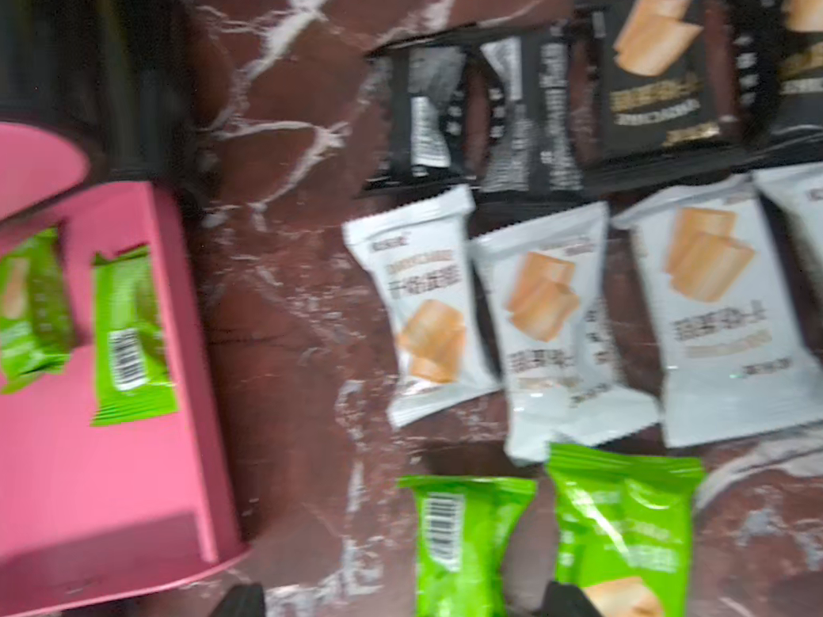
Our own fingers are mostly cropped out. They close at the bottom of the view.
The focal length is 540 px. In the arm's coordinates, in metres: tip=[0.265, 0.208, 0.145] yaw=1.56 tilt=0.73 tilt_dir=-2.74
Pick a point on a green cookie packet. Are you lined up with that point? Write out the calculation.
Green cookie packet: pixel (621, 497)
Spot straight below the gripper: (504, 510)
Error right in the image ≈ 0.041 m
Error up in the image ≈ 0.006 m
Image right, in the arm's axes = (cos(yaw), sin(yaw)) = (cos(1.56), sin(1.56)) = (0.011, 1.000)
Image up, in the arm's axes = (-sin(yaw), cos(yaw)) = (-1.000, 0.011)
Move = error right × image right + error up × image up = 0.041 × (0.011, 1.000) + 0.006 × (-1.000, 0.011) = (-0.006, 0.041) m
Goal = tip + move = (0.265, 0.208) + (-0.006, 0.041) = (0.259, 0.249) m
Length of the move = √((-0.006)² + 0.041²) = 0.041 m
Lined up (within 0.02 m)? 0.041 ≥ 0.02, so no
